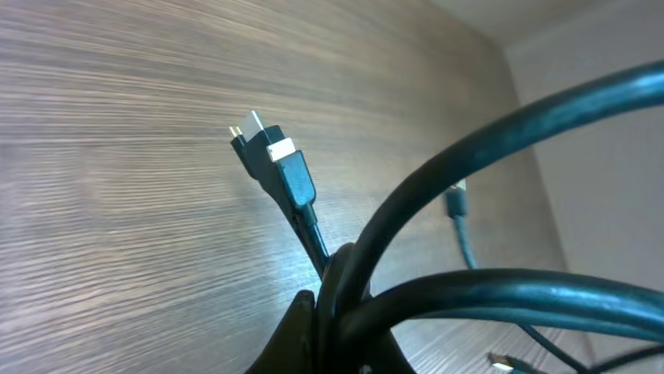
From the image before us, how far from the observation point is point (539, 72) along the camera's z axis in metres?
0.848

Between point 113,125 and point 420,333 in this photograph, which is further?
point 420,333

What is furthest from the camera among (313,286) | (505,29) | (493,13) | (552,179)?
(552,179)

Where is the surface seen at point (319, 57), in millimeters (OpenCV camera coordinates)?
(-13, -137, 376)

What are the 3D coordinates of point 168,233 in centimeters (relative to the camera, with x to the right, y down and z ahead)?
(-10.6, 3.0, 22.9)

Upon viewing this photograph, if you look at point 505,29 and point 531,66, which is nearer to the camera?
point 505,29

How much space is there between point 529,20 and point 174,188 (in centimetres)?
83.9

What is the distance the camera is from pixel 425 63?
0.551 meters

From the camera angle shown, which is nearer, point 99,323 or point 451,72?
point 99,323

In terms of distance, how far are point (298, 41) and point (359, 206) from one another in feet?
0.590

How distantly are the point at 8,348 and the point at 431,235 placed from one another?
38.9 centimetres

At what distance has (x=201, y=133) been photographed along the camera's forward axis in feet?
0.862

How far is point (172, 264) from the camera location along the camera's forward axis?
0.743 feet

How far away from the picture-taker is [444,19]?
650mm

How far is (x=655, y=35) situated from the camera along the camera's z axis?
2.289 feet

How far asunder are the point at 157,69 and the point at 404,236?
0.293 metres

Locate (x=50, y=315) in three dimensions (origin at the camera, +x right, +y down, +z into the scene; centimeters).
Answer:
(-14.3, 6.5, 18.1)

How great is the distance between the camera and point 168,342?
0.214 metres

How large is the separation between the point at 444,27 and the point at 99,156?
2.006 feet

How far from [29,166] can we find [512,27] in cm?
89.1

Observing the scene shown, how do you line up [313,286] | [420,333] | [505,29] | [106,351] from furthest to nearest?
[505,29] > [420,333] > [313,286] > [106,351]

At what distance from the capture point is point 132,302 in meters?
0.206

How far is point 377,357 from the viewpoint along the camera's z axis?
0.200ft
